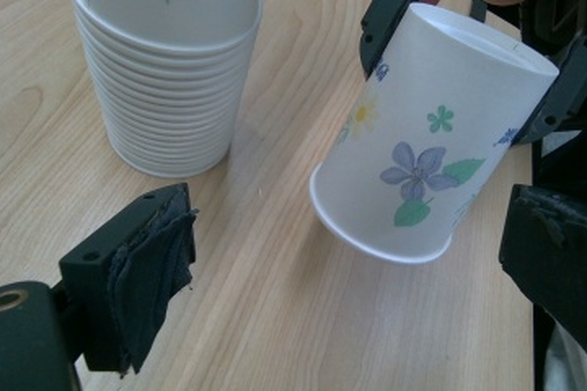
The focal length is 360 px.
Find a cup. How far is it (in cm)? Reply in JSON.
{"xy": [459, 83], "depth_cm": 10.5}
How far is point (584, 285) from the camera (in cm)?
6.6
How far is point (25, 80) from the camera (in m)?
0.203
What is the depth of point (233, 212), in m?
0.208
